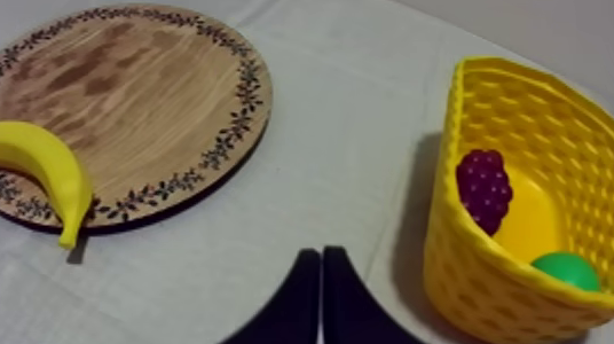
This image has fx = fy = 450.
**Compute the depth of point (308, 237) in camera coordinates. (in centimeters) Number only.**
31.5

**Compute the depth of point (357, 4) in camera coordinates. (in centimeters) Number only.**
56.6

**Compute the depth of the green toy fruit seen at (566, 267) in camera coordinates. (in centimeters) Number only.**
25.9

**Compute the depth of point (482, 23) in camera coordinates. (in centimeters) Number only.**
56.8

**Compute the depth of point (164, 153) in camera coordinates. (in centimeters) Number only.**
33.8

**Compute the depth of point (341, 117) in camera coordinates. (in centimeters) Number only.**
40.6

